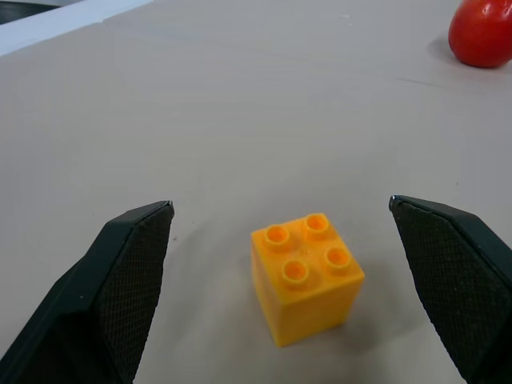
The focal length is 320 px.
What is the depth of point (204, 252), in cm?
14.1
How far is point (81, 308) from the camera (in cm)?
5.5
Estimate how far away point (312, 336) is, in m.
0.119
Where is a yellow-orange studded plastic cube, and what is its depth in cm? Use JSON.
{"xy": [308, 278], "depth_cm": 10.1}
